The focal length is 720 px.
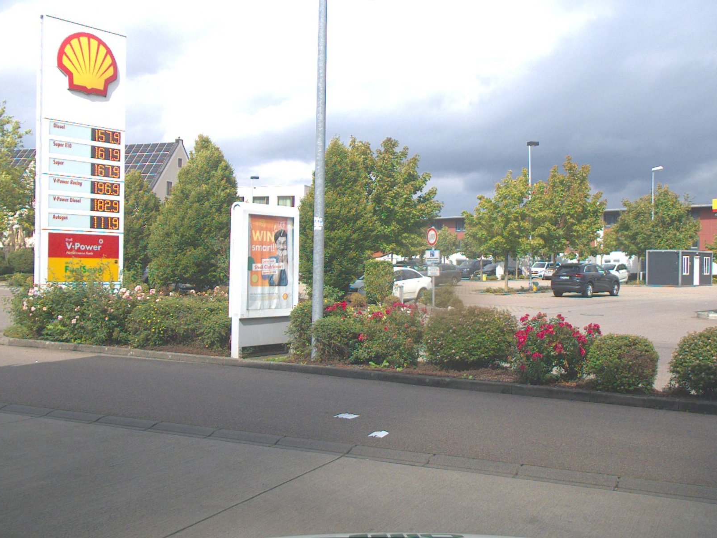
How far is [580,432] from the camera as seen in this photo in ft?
22.8

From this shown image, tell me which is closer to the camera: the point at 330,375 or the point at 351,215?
the point at 330,375

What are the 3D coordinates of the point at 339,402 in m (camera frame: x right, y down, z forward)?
(-0.22, 1.51, 8.58)

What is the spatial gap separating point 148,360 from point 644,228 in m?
45.6

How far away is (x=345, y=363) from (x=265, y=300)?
251 cm

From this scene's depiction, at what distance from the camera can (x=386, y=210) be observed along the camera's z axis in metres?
29.7

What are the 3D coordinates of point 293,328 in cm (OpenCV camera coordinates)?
(-116, 101, 1300)

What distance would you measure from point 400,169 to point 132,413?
1016 inches

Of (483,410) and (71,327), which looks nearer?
(483,410)

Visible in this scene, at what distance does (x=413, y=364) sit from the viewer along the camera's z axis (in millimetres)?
10741

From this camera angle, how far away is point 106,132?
17760 millimetres

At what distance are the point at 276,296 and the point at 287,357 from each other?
1.64 metres

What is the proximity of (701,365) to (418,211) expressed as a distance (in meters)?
22.5

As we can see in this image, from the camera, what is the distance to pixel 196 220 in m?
32.0

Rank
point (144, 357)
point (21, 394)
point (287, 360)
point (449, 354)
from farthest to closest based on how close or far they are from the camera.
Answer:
point (144, 357), point (287, 360), point (449, 354), point (21, 394)

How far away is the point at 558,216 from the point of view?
4247 cm

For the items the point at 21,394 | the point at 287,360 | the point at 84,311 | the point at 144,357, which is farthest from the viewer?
the point at 84,311

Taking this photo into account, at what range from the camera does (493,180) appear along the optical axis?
40.2 m

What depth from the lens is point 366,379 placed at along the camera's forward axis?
33.8 feet

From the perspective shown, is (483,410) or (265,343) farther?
(265,343)

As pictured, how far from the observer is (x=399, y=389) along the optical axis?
376 inches

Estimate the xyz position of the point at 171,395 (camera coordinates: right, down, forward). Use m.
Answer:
(-2.34, 1.51, 9.09)

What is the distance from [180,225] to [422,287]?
436 inches
